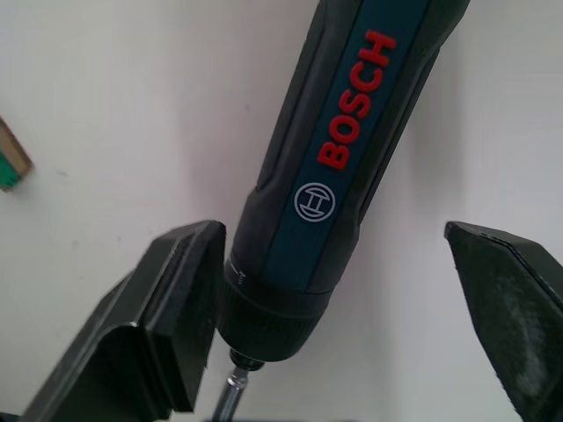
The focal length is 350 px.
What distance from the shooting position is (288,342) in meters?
0.12

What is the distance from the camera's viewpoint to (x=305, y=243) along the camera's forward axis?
10.0cm

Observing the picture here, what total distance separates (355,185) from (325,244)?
19 millimetres

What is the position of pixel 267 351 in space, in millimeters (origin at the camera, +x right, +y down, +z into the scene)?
(-4, 47, 116)

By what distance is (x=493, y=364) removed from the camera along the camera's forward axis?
78 mm

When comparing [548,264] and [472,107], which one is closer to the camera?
[548,264]

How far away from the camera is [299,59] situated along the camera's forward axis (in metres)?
0.09

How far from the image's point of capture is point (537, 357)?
0.06 meters

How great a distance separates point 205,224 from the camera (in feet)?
0.31

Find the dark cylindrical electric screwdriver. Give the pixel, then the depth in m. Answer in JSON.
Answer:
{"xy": [347, 149], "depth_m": 0.094}

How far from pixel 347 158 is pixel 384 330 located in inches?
3.20

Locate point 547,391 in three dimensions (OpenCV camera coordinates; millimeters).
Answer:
(47, 33, 62)

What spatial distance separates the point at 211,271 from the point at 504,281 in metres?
0.07

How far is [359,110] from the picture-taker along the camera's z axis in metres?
0.09

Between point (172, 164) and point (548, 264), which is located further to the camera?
point (172, 164)

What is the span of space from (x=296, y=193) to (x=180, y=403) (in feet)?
0.18

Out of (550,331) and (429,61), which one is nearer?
(550,331)

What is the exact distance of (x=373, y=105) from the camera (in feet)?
0.30
